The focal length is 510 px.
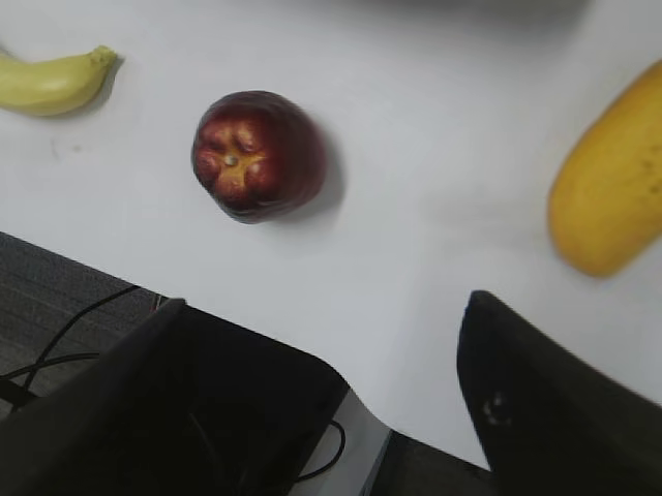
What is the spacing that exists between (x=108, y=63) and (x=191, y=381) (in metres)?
0.280

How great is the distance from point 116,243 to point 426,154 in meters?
0.221

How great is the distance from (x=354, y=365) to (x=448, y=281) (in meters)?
0.081

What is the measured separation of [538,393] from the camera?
85 millimetres

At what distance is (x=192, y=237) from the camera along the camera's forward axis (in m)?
0.342

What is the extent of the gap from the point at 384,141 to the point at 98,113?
0.641 ft

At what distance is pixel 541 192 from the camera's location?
0.291 m

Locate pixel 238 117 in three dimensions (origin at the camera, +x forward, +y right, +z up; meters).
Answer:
(0.247, -0.046, 0.054)

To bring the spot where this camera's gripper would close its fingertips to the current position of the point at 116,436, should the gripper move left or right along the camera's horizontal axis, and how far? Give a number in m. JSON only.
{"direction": "left", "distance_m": 0.032}

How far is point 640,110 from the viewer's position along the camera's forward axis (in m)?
0.241

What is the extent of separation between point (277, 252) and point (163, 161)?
98 millimetres

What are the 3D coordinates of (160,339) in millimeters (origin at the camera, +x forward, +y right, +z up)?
(97, -33, -21)

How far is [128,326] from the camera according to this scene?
1296 millimetres

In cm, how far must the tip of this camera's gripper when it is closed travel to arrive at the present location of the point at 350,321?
20.6

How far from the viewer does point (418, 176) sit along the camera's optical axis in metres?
0.305

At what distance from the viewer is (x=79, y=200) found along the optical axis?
1.176ft

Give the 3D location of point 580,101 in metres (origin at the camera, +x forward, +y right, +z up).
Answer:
(0.282, 0.136, 0.070)

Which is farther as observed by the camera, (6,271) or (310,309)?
(6,271)

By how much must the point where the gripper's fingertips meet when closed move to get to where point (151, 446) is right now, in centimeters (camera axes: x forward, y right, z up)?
(-2.7, -3.2, -1.5)

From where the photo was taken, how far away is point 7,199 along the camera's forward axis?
371mm

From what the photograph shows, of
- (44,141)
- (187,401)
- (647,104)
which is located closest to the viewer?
(187,401)

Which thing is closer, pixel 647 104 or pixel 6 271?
pixel 647 104

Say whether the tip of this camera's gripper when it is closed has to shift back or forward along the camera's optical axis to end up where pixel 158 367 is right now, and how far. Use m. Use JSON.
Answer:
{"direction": "back", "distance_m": 0.025}

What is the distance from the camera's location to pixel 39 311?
136.3 centimetres

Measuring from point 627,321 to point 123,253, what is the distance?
0.321 metres

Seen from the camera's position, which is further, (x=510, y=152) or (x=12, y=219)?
(x=12, y=219)

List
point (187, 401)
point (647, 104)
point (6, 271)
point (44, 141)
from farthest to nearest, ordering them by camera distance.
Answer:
point (6, 271)
point (44, 141)
point (647, 104)
point (187, 401)
